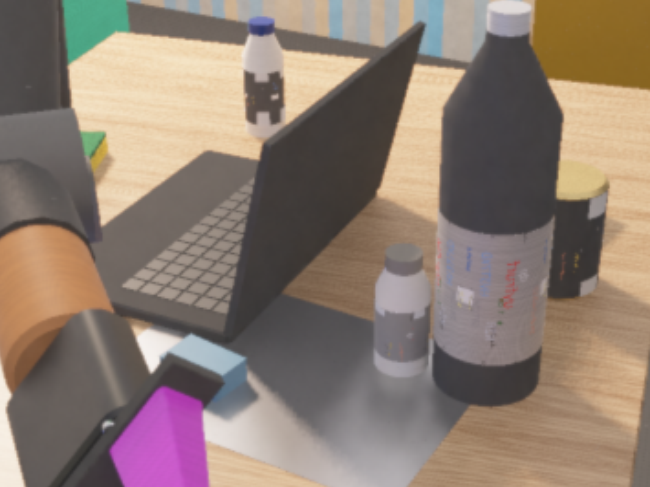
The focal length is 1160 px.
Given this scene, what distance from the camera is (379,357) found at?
953mm

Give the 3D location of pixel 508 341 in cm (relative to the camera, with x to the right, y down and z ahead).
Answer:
(14.0, 7.5, 88.4)

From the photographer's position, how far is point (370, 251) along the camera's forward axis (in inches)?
44.55

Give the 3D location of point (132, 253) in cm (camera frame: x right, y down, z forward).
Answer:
(-18.2, 0.9, 111.0)

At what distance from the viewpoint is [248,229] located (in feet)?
3.037

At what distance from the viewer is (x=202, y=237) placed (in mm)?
1136

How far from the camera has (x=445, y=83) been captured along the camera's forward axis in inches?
59.51

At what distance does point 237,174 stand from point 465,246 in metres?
0.455

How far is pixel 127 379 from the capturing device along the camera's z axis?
0.370 m

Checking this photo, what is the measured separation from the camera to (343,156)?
3.477ft

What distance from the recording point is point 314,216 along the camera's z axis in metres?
1.057

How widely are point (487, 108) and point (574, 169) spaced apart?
0.259 metres

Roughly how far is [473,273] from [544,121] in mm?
127

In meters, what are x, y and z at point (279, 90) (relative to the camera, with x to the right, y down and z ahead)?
(-0.053, -0.177, 1.348)

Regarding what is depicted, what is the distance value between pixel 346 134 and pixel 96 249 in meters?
0.270

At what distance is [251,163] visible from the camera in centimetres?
127.8
